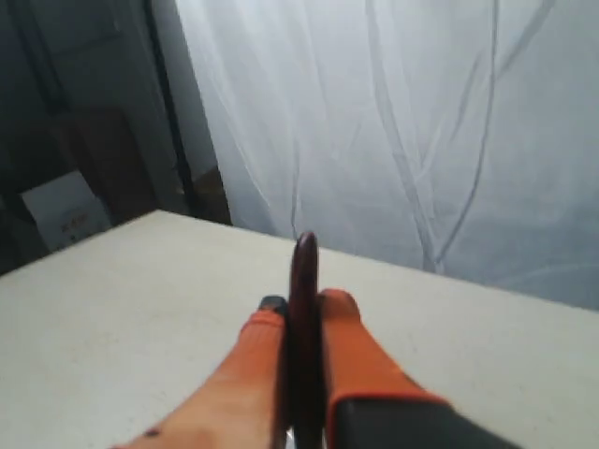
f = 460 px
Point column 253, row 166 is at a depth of 0.903 m.
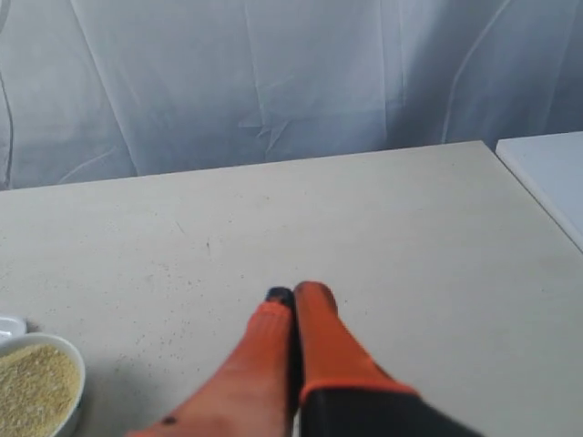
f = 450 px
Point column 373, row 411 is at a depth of 0.064 m.
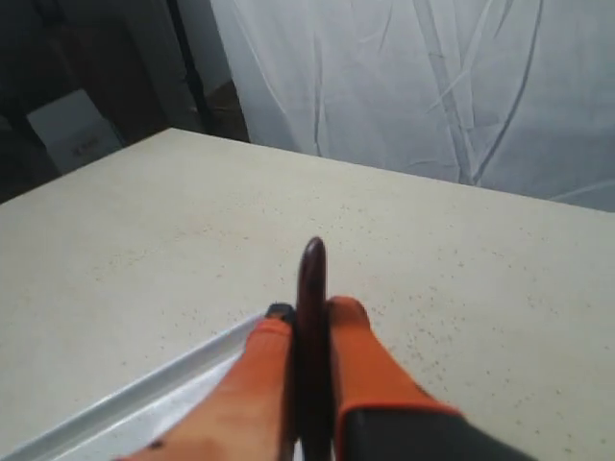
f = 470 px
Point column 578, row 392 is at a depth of 0.262 m.
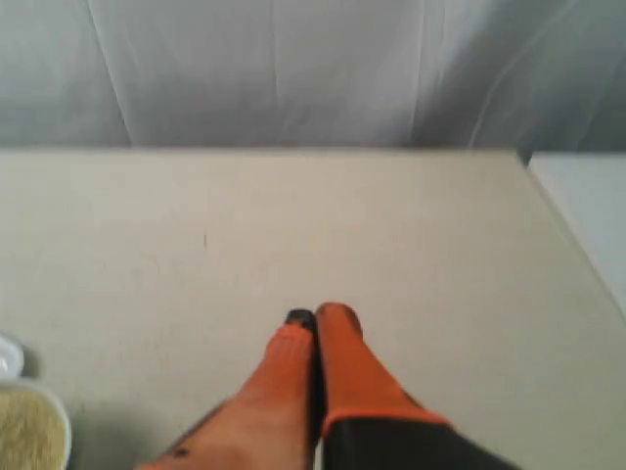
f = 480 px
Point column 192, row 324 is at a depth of 0.486 m.
